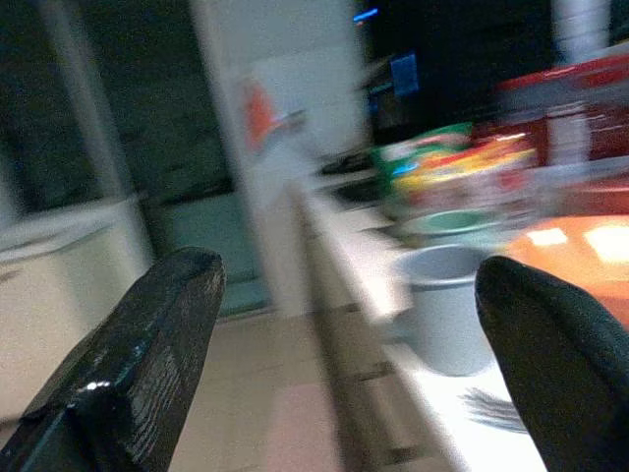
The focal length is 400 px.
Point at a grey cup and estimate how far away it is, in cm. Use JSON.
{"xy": [447, 306], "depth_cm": 29.5}
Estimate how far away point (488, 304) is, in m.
0.096
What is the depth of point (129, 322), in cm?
6.5
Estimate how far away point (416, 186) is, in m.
0.491
